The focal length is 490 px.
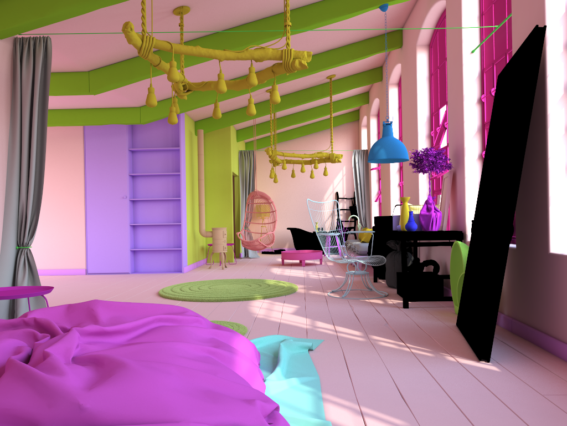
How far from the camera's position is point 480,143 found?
5257 millimetres

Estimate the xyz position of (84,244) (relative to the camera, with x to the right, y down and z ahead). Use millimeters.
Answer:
(-3732, 482, 9232)

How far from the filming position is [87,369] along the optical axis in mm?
1979

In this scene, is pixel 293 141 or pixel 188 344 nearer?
pixel 188 344

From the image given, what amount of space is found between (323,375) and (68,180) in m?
7.71

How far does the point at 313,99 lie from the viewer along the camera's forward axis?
1030 cm

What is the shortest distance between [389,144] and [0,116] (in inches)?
166

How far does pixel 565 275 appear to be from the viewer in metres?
3.28

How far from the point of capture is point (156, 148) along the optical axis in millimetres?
9186

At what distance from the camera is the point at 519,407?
248 cm

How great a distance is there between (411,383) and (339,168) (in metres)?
11.9

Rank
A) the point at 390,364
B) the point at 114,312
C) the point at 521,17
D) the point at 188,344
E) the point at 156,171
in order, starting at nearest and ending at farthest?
the point at 188,344
the point at 114,312
the point at 390,364
the point at 521,17
the point at 156,171

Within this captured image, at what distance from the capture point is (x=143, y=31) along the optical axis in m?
4.13

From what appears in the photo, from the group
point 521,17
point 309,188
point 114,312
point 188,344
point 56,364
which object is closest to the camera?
point 56,364

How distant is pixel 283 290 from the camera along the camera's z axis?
20.8 ft

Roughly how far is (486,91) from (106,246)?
277 inches

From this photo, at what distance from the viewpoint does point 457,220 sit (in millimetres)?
5535

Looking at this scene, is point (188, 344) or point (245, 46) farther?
point (245, 46)

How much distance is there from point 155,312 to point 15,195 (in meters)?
2.41

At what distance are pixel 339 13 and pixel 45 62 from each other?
3.54 meters

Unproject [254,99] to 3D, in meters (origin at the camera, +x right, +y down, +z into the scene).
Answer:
(-0.59, -2.42, 10.00)

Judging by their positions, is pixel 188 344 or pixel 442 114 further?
pixel 442 114

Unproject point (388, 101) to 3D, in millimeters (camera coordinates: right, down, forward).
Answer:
(2070, -2290, 9635)
